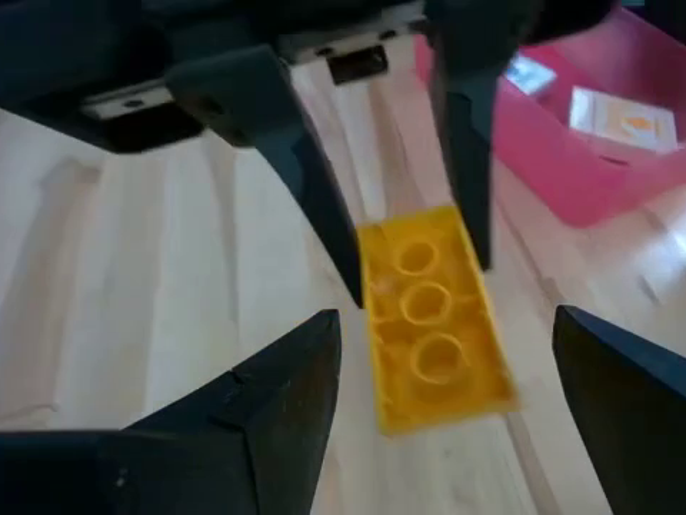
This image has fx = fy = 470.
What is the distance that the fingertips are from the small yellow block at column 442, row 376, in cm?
Roughly 1.1 centimetres
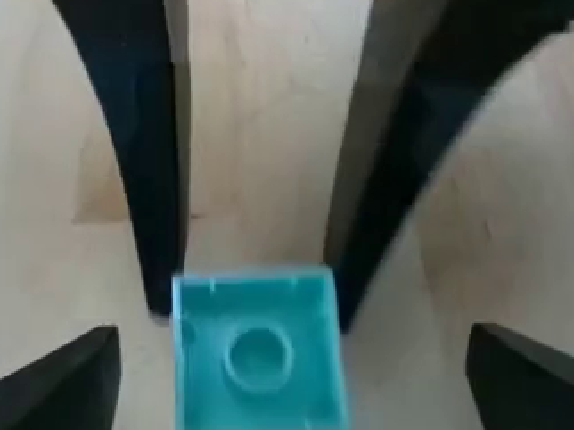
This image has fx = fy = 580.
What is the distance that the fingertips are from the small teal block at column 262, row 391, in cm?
Roughly 1.1 centimetres
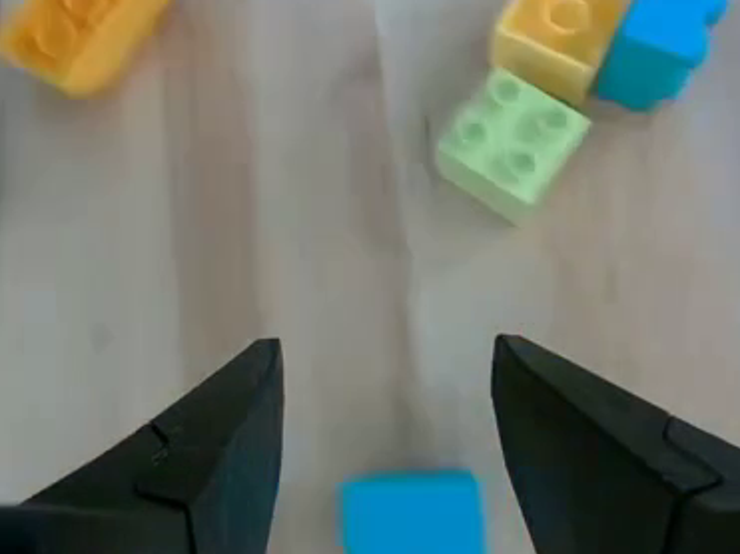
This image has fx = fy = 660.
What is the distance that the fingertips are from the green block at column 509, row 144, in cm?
Roughly 9.8 centimetres
